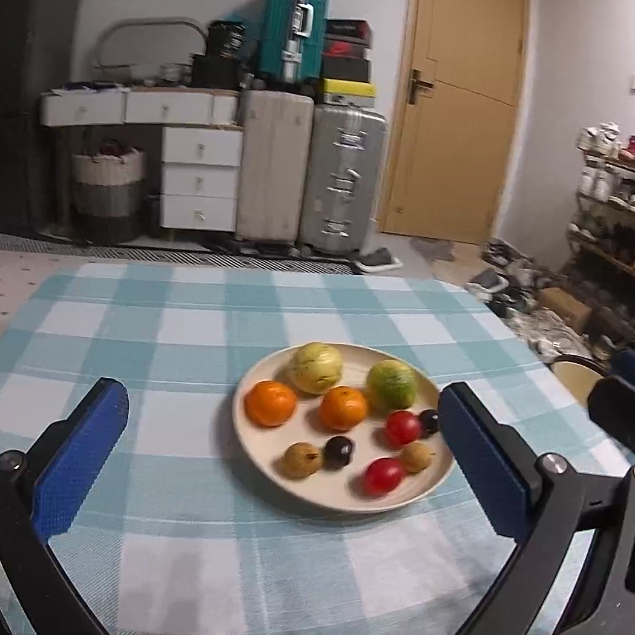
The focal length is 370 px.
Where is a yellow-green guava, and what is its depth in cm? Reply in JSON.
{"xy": [316, 367], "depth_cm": 32.3}
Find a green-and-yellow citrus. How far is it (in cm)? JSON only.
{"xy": [391, 384], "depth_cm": 31.1}
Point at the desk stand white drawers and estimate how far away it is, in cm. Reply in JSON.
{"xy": [200, 179], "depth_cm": 162.1}
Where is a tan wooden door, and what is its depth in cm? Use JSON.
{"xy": [462, 82], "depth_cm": 192.7}
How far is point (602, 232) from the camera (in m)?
1.25
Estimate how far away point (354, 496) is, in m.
0.24
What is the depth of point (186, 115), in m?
1.49
